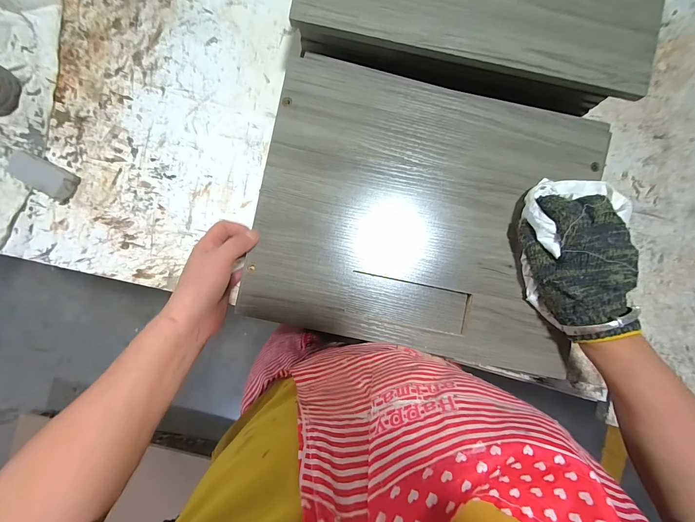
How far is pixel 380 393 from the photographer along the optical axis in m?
0.203

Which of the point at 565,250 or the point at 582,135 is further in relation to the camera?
the point at 582,135

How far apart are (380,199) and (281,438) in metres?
0.249

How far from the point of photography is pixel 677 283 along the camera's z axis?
1.345 ft

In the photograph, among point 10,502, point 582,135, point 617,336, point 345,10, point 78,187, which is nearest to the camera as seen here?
point 10,502

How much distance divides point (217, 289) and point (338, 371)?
140 millimetres

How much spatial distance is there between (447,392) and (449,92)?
327 mm

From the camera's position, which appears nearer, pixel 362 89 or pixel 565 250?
pixel 565 250

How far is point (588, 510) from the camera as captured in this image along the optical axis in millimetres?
145

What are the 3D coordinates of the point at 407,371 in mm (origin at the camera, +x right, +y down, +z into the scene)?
(45, 83, 222)

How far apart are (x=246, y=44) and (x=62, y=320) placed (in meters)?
1.710

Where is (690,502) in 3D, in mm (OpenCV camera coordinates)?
(269, 190, 234)

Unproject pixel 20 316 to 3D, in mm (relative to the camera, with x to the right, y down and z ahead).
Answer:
(-1537, 260, 1403)

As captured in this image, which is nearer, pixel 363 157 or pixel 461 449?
pixel 461 449

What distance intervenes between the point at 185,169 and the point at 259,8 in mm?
240

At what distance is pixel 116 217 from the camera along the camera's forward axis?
39.2 centimetres

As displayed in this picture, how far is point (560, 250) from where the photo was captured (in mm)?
291

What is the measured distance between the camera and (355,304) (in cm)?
33.9

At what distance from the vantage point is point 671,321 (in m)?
0.403

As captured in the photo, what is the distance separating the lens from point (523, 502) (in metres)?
0.158

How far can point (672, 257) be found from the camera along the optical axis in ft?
1.342

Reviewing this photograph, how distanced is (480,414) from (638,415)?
210mm

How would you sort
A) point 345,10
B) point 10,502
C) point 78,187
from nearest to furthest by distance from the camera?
point 10,502 < point 345,10 < point 78,187
